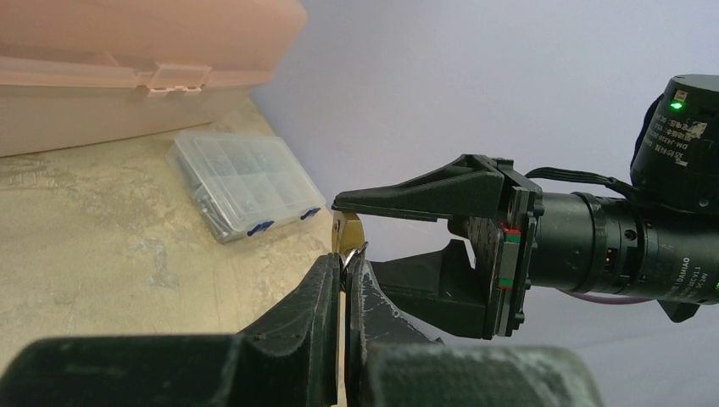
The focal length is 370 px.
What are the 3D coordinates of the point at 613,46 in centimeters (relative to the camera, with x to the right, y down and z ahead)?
(34.8, -22.5, 50.5)

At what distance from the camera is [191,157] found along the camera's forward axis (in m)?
0.40

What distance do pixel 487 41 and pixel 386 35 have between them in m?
0.17

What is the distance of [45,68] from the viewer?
22.5 cm

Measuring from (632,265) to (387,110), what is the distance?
0.51 meters

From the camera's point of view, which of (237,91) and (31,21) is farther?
(237,91)

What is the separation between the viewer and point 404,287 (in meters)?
0.19

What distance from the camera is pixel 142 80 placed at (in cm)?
29.7

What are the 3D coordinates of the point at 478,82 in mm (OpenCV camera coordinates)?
(181, -198, 580)

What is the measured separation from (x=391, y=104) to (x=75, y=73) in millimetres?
472

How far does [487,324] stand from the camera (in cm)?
18.4

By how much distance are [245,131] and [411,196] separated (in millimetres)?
496

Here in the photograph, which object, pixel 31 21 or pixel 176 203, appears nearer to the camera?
pixel 31 21

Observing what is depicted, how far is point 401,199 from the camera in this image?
0.18 meters

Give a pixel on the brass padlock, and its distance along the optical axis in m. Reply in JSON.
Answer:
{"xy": [347, 231], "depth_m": 0.171}

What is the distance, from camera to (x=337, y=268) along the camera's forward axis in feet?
0.42

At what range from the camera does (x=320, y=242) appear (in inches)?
22.51

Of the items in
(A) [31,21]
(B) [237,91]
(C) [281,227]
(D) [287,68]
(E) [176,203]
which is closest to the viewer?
(A) [31,21]

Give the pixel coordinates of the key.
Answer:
[354,255]
